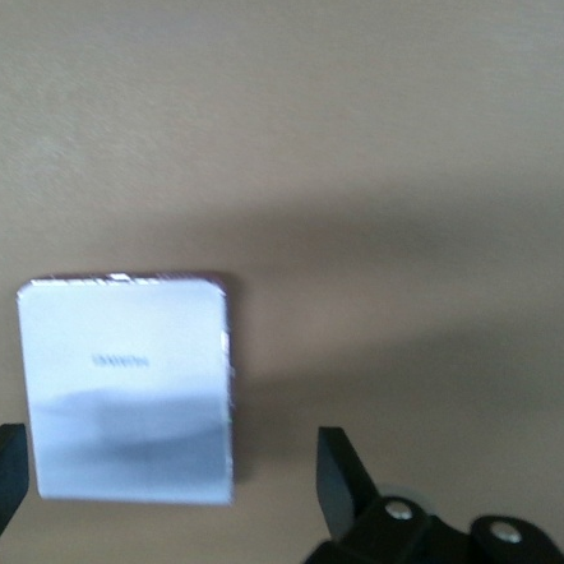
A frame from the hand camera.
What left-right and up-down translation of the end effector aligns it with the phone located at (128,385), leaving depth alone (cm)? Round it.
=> Left: 2 centimetres; up: 1 centimetre
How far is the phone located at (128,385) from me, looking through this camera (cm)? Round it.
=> 18 centimetres
